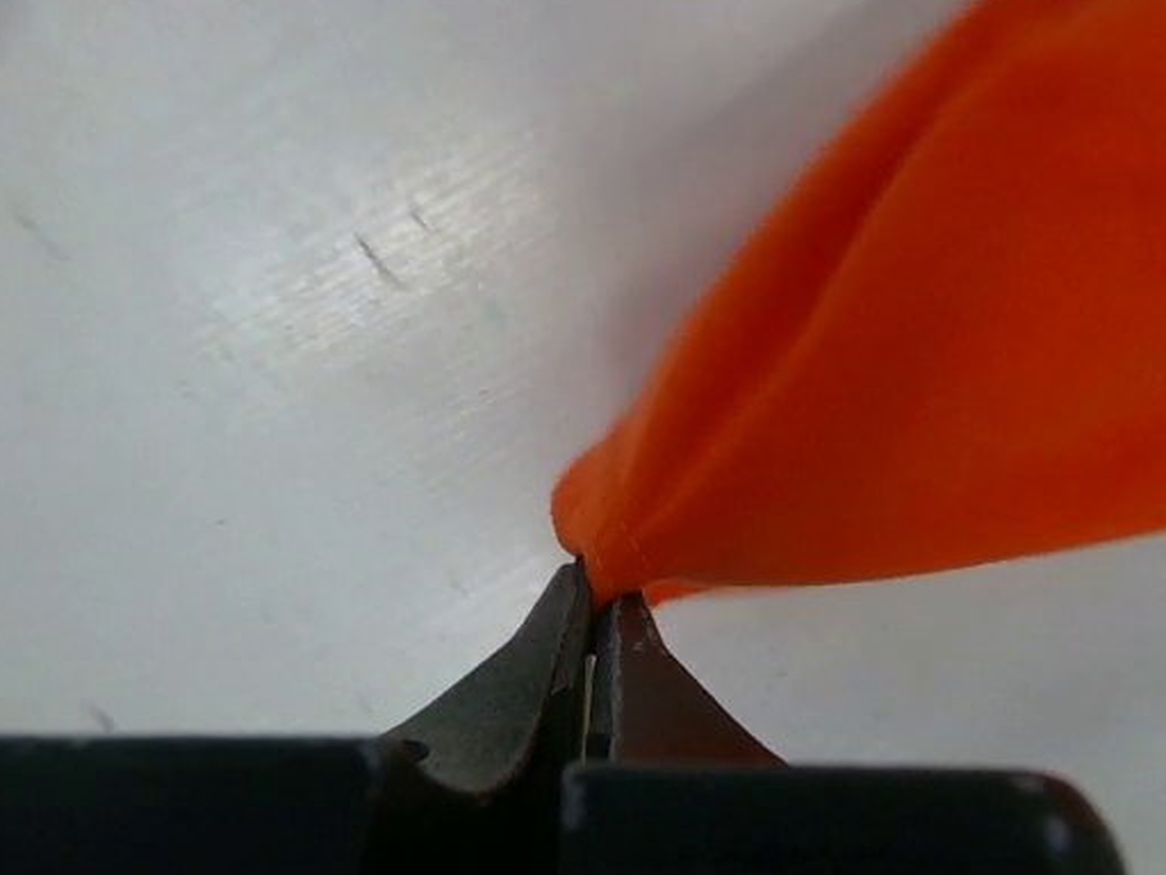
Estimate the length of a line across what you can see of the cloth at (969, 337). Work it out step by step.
Physical size ≈ 14.5 cm
Endpoints: (948, 30), (985, 562)
Apparent size = sqrt((985 - 948)^2 + (562 - 30)^2) = 533 px
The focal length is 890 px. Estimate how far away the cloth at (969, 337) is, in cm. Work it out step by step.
Depth = focal length * physical size / apparent size = 890 * 14.5 / 533 = 24.2 cm
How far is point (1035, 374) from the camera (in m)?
0.236
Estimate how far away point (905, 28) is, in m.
0.220
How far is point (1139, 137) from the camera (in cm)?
22.3
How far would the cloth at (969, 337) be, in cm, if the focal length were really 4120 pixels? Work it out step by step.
Depth = focal length * physical size / apparent size = 4120 * 14.5 / 533 = 112.1 cm
